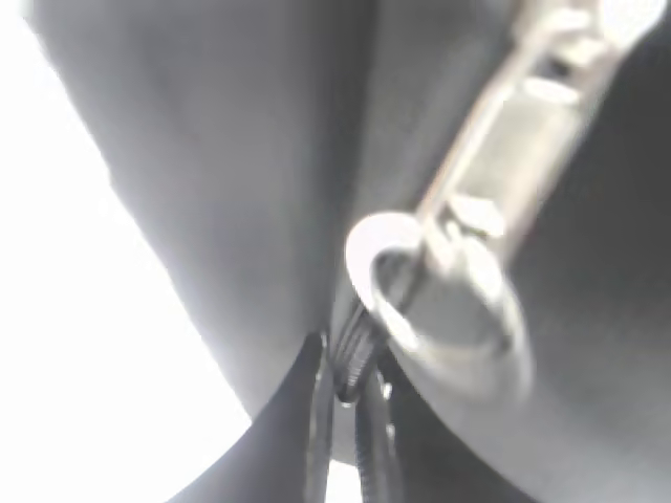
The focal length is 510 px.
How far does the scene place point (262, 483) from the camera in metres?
0.07

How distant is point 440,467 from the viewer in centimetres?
6.9

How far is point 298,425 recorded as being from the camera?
0.264 ft

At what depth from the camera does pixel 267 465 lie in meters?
0.07

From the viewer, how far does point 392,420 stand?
3.22 inches

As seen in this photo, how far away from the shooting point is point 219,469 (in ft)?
0.23

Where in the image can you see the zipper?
[451, 294]

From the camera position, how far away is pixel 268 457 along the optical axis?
72 mm

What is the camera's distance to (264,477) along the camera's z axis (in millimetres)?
67

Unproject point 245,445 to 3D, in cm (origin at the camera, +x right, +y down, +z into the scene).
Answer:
(-1.3, 3.0, 7.5)

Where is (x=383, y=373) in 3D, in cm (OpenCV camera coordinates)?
(0.8, 2.6, 9.7)
